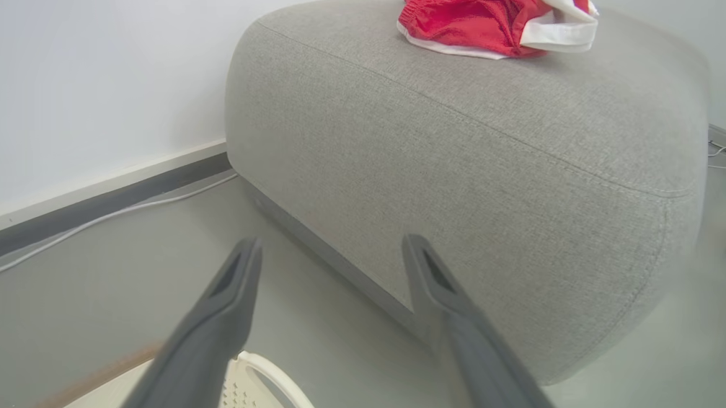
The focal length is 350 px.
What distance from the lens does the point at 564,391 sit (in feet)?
1.64

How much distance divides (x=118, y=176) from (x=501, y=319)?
625mm

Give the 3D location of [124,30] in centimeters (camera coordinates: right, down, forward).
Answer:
(-34.1, -25.0, 48.4)

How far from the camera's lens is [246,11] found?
0.61 m

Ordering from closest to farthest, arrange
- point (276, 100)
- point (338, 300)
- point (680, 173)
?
point (680, 173), point (276, 100), point (338, 300)

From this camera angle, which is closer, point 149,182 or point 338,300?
point 338,300

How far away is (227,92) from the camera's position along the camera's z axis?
507 millimetres

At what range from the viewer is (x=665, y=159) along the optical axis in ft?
0.96

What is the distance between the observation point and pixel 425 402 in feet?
1.48

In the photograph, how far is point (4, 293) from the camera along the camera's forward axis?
1.418 feet

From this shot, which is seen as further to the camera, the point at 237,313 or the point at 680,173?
the point at 680,173

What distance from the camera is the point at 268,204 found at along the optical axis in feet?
1.80

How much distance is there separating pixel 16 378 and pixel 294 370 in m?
0.33

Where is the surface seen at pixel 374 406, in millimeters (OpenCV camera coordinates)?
(16, 255, 430)

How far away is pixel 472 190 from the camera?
31.1cm

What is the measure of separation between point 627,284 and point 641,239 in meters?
0.04

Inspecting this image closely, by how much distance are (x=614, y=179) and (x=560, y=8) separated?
0.585 ft
